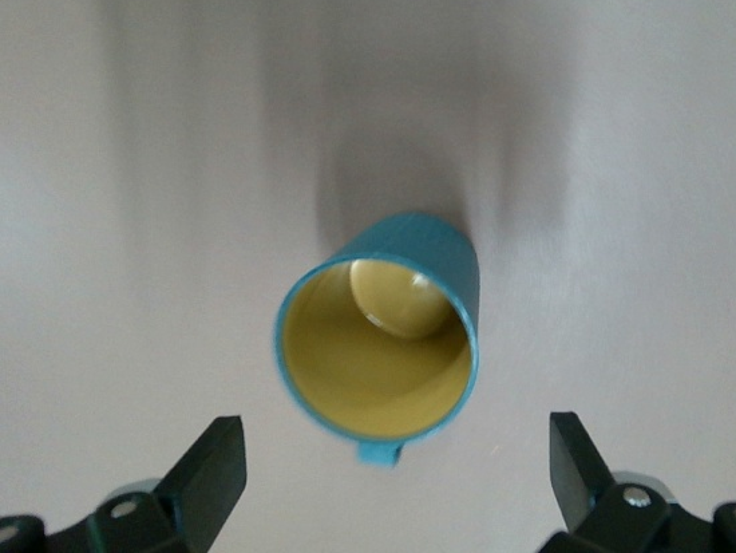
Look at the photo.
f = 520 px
**Give the depth of the cup relative to the camera.**
The camera is separated from the cup by 271 mm.

**Lateral offset, tool tip to the cup?**
The left/right displacement of the cup relative to the tool tip is 17 mm left.

